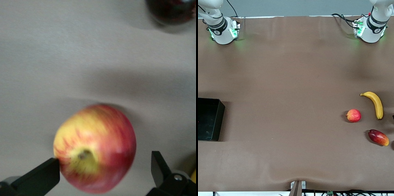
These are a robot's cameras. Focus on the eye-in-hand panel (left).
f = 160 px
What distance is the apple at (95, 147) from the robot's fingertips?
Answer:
Approx. 0.043 meters.
